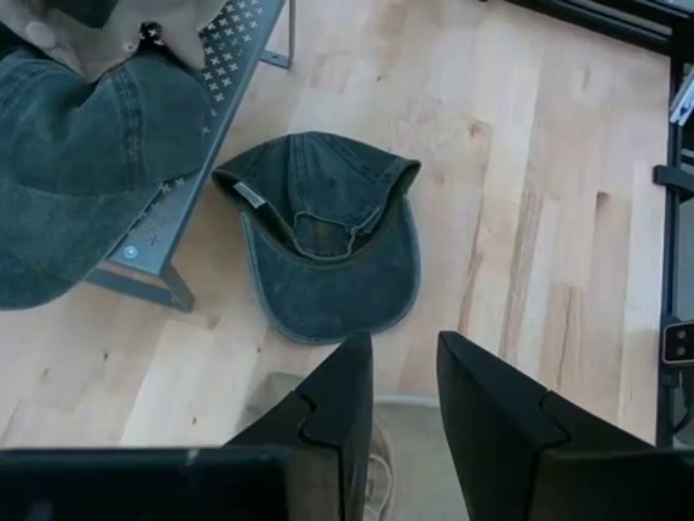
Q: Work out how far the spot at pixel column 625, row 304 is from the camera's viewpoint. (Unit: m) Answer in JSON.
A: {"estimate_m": 0.519}
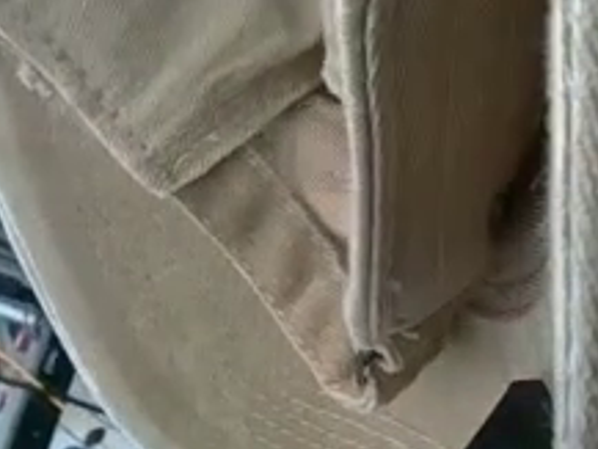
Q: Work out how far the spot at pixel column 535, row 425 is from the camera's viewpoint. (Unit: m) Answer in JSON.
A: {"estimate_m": 0.087}
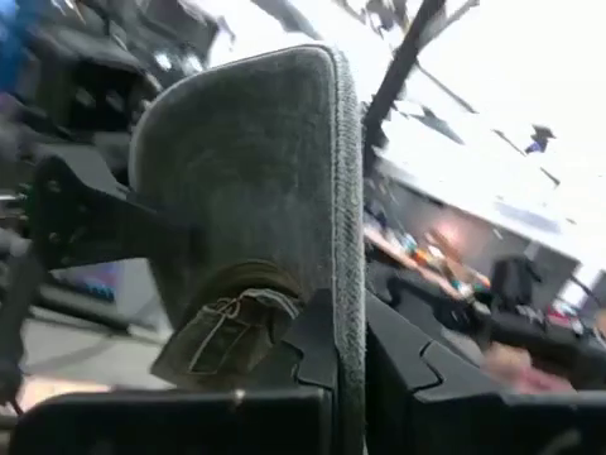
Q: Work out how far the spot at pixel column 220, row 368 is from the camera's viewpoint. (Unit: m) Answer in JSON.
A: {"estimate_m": 0.152}
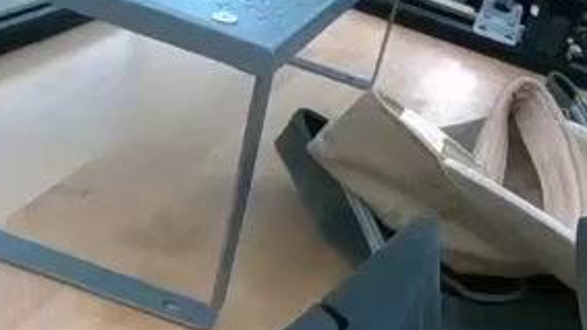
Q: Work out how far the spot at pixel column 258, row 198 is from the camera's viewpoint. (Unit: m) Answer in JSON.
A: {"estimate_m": 0.397}
